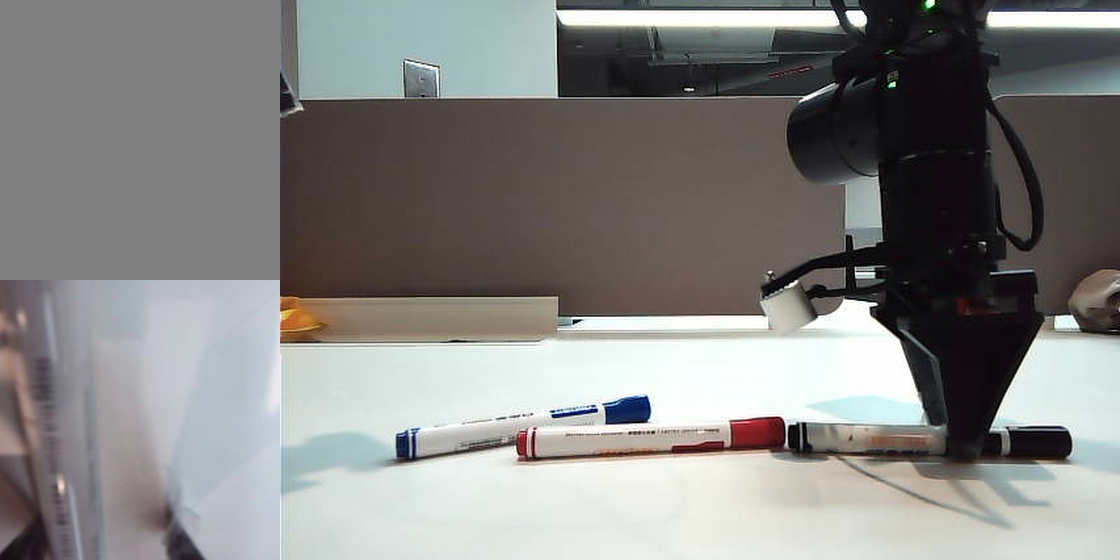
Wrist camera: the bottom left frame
### What is the Euclidean distance from the gripper fingertips to the black marker at (47, 402)?
A. 3.1in
B. 1.7in
C. 5.8in
B. 1.7in

